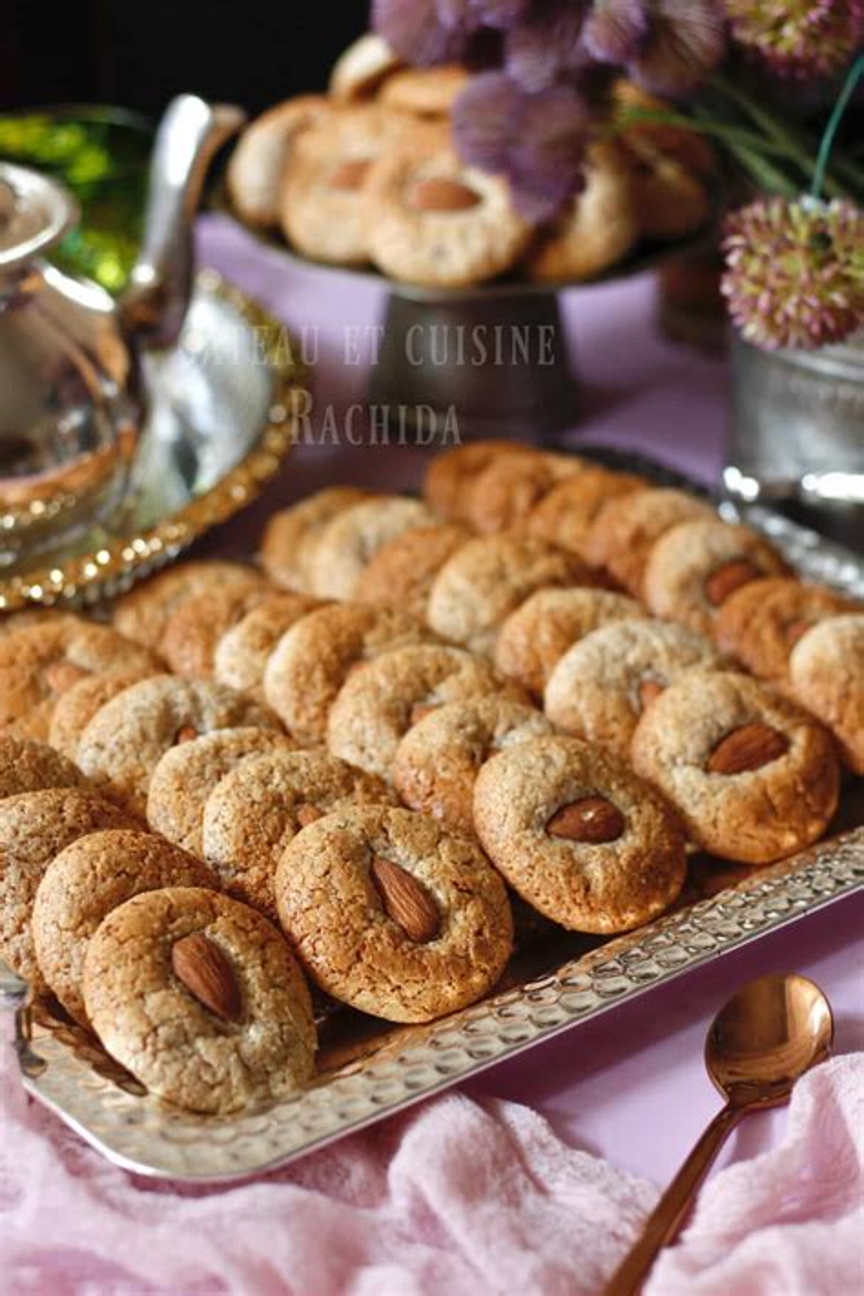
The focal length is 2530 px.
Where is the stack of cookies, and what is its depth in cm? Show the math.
Pixel: (440, 201)
Opposite edges: (232, 161), (706, 208)
Size in the image = √((706 − 232)² + (208 − 161)²) = 476 px
True size ≈ 16.7 cm
Depth = focal length × true size / size in the image = 2530 × 16.7 / 476 = 88.8 cm
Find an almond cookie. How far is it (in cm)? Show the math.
Pixel: (394, 914)
Opposite edges: (285, 852), (500, 972)
Size in the image = √((500 − 285)² + (972 − 852)²) = 246 px
True size ≈ 6.2 cm
Depth = focal length × true size / size in the image = 2530 × 6.2 / 246 = 63.8 cm
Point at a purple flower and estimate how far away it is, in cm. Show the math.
Pixel: (524, 139)
Opposite edges: (469, 84), (576, 190)
Size in the image = √((576 − 469)² + (190 − 84)²) = 151 px
True size ≈ 4.8 cm
Depth = focal length × true size / size in the image = 2530 × 4.8 / 151 = 80.4 cm
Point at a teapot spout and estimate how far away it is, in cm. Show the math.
Pixel: (174, 217)
Opposite edges: (144, 345), (201, 99)
Size in the image = √((201 − 144)² + (345 − 99)²) = 253 px
True size ≈ 8.4 cm
Depth = focal length × true size / size in the image = 2530 × 8.4 / 253 = 84.0 cm
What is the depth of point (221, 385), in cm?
91.8
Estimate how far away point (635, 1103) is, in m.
0.641
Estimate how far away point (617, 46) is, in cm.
76.1
